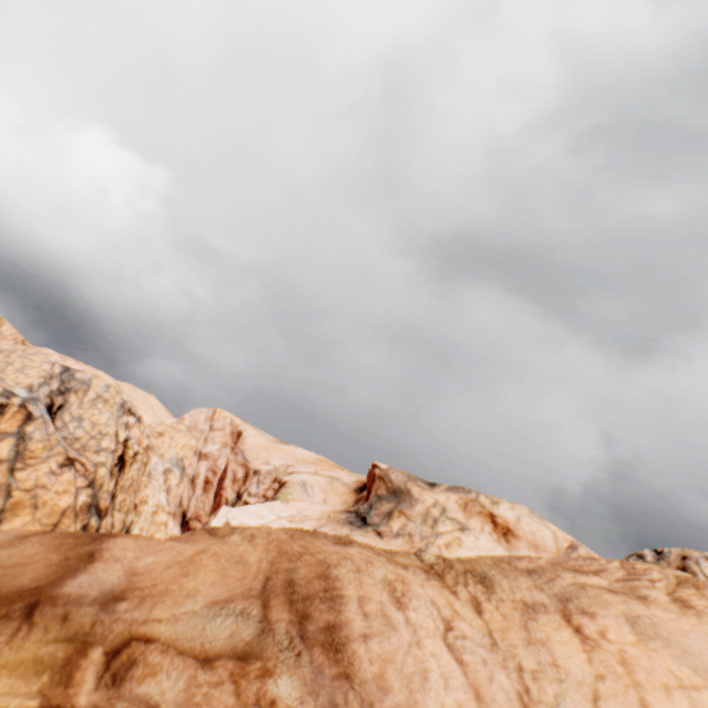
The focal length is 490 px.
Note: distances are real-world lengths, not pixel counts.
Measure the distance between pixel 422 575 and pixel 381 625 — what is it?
303cm

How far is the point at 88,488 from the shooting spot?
3209 centimetres

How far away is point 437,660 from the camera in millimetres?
5753

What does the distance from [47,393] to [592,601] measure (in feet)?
109

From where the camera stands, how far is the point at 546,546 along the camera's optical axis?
34.8 m

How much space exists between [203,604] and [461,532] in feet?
105

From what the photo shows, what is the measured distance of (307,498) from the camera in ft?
131

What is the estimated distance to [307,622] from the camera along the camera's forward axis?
228 inches

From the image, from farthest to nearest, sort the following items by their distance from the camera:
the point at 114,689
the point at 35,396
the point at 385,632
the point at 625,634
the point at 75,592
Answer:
the point at 35,396 → the point at 625,634 → the point at 385,632 → the point at 75,592 → the point at 114,689

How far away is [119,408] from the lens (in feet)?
117

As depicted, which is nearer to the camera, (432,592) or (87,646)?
(87,646)

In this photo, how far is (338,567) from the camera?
715 cm

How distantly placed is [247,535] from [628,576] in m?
6.84

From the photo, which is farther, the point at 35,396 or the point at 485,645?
the point at 35,396

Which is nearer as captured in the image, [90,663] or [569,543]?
[90,663]

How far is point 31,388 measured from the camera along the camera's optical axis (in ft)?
98.1

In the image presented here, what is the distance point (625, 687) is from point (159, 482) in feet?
143

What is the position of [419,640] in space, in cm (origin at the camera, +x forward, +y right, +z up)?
(600, 73, -330)

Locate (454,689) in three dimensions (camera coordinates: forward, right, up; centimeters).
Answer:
(534, 99, -339)

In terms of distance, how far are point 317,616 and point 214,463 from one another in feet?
148

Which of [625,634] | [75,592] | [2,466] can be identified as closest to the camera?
[75,592]

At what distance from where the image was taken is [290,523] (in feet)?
118

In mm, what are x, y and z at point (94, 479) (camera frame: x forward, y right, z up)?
(32496, -17536, -8365)
